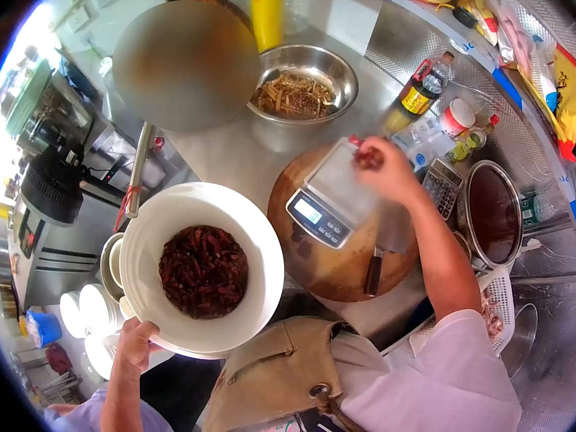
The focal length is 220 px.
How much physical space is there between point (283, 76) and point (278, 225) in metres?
0.513

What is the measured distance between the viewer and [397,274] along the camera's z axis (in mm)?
494

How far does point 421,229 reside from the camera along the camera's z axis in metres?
0.315

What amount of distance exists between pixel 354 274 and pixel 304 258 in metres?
0.125

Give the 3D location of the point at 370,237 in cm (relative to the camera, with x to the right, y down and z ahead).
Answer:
(20.3, 5.4, 52.1)

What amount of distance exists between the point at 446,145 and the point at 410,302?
1.780 feet

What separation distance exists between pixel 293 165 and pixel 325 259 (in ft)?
0.807

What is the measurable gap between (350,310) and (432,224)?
361 mm

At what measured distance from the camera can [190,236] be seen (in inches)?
25.07

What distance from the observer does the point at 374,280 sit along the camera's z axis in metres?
0.485

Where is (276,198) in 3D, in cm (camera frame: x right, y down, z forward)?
(-3.0, -4.4, 56.1)

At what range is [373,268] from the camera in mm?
494

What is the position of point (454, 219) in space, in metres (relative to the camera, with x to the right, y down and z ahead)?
(0.543, 0.014, 0.578)

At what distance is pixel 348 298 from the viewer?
0.494m

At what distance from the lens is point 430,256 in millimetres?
305

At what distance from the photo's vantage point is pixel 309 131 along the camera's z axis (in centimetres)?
69.7

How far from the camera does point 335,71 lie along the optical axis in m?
0.580
